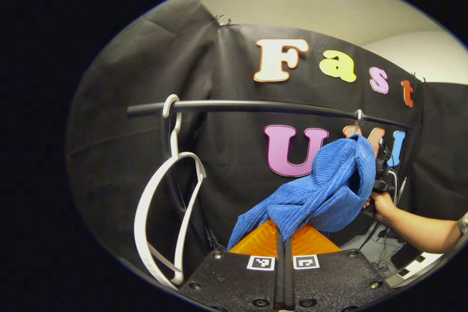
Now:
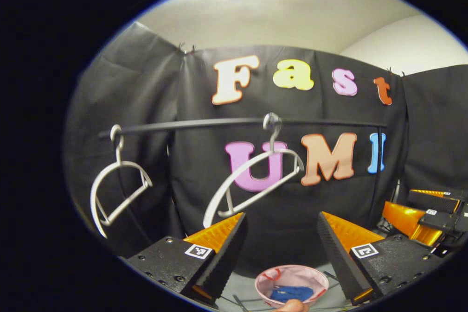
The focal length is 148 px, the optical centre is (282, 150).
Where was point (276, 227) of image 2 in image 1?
hidden
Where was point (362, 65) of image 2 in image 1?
[393, 66]
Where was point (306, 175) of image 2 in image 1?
hidden
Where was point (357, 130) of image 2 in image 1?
[386, 127]
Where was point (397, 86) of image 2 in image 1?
[418, 91]
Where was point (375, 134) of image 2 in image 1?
[397, 132]
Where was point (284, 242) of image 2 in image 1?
hidden
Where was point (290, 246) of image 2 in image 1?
hidden
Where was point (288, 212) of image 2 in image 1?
hidden
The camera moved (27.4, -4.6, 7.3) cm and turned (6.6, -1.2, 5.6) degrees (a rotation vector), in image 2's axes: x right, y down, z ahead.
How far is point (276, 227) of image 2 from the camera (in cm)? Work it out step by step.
Same point in image 1: hidden, so can't triangulate
Depth by eye ≈ 65.9 cm
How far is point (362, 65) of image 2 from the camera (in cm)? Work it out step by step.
Same point in image 1: (393, 66)
Lens distortion: too large to triangulate
Depth by eye ≈ 72.8 cm
